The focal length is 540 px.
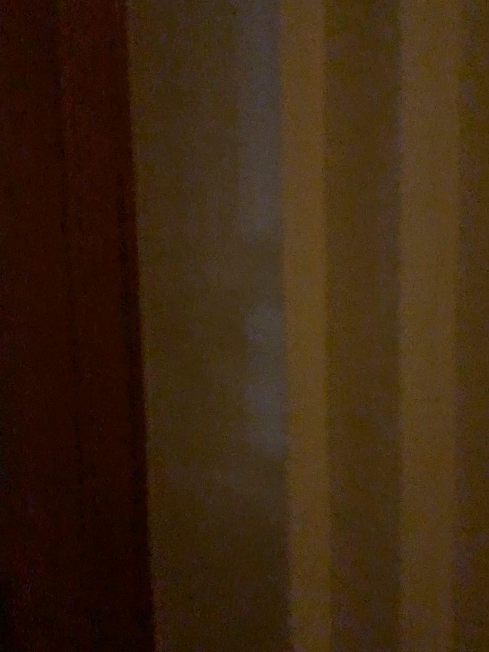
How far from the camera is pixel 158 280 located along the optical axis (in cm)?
105

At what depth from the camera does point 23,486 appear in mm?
962

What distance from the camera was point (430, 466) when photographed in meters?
1.23

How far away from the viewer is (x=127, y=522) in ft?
3.69

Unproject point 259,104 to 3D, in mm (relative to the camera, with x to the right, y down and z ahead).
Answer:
(27, -357, 901)

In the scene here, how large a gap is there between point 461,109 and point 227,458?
875mm

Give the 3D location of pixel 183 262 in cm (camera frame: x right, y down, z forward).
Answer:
(-11, -11, 103)

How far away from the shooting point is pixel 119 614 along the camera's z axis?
44.3 inches

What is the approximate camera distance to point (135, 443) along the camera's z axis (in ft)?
3.70

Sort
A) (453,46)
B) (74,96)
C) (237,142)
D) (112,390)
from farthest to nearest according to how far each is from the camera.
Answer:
1. (453,46)
2. (112,390)
3. (74,96)
4. (237,142)

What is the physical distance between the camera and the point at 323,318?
1.03 m

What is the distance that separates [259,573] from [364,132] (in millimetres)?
817

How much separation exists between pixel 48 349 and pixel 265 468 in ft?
1.47

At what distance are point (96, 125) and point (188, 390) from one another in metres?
0.54

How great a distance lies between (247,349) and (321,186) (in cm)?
34

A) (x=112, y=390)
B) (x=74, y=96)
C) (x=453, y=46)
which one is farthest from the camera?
(x=453, y=46)

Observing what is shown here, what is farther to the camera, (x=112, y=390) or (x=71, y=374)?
(x=112, y=390)

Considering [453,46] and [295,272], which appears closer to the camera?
[295,272]

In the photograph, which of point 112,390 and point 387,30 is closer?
point 387,30

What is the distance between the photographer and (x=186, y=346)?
1049 mm

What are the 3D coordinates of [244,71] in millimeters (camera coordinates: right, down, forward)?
(2, -414, 905)

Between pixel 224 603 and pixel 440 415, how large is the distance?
588mm

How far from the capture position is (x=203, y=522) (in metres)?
1.05
